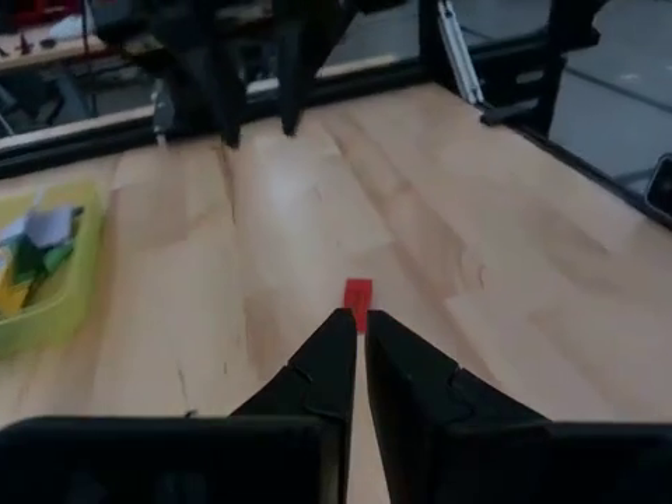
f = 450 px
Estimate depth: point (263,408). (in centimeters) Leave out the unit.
6
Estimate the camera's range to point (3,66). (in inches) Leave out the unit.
68
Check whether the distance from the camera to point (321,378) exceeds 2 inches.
yes
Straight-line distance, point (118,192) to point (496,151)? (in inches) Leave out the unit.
17
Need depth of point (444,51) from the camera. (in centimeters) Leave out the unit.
65
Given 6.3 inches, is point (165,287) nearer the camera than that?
no
